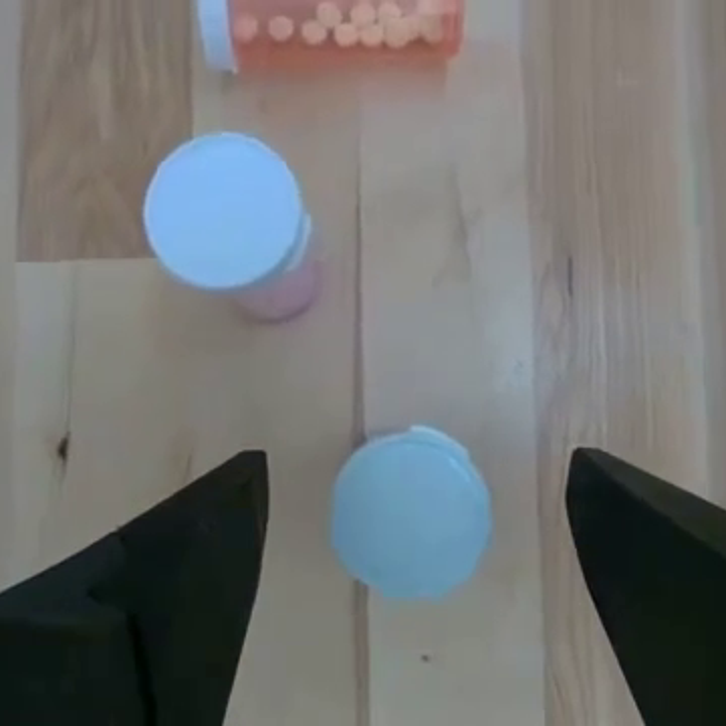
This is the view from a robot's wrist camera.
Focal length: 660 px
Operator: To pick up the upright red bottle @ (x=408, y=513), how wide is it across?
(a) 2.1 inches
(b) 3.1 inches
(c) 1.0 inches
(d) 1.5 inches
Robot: c
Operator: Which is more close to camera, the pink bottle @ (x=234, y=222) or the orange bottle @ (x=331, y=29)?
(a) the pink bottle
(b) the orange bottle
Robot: a
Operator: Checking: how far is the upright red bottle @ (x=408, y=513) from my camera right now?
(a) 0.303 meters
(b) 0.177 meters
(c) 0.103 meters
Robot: c
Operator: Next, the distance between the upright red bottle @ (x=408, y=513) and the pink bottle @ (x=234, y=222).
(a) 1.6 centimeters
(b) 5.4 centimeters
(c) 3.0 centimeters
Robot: b
